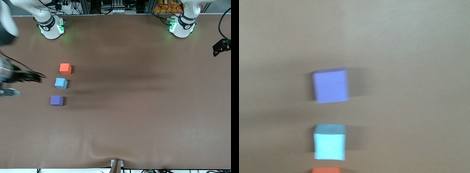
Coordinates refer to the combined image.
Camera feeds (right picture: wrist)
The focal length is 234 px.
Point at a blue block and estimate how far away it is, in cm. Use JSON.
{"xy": [330, 142], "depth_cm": 50.1}
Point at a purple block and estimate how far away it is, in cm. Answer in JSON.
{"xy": [330, 86], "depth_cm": 45.1}
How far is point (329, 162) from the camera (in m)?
0.572
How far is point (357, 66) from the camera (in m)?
0.500
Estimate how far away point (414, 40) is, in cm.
47.6
